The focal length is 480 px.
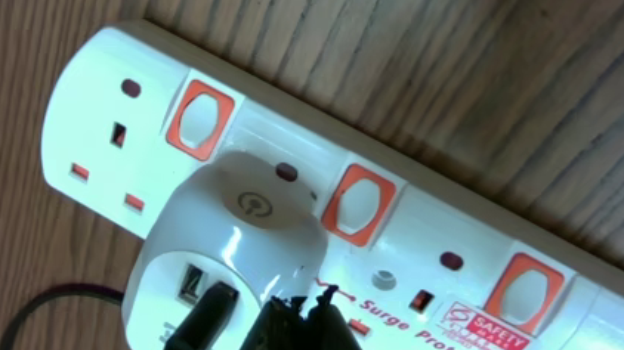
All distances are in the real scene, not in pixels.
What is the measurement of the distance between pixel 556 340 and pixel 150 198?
0.434ft

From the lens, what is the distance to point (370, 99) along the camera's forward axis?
152mm

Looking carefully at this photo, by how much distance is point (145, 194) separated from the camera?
159 mm

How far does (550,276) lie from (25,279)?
23.4cm

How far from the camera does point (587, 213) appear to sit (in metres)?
0.15

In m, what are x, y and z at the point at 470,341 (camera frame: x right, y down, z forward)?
(0.049, 0.051, 0.149)

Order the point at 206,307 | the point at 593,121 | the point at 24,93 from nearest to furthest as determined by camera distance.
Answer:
1. the point at 206,307
2. the point at 593,121
3. the point at 24,93

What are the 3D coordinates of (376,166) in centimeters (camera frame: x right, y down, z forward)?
(1.9, -0.3, 14.1)

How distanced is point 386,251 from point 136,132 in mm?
85

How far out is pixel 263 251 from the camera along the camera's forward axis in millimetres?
118

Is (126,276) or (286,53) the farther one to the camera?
(126,276)

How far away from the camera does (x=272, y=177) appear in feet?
0.45

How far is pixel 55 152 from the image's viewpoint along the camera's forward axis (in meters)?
0.16

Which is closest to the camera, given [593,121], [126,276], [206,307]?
[206,307]

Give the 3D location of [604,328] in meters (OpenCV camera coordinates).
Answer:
(0.082, 0.043, 0.137)

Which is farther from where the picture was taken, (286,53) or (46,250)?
(46,250)

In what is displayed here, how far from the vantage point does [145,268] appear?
12.7cm

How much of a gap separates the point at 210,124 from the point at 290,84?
3.0cm

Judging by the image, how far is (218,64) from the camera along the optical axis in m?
0.15

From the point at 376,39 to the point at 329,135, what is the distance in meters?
0.03

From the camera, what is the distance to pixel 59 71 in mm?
180

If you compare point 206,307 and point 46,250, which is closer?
point 206,307

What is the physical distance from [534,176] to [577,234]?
0.02 metres
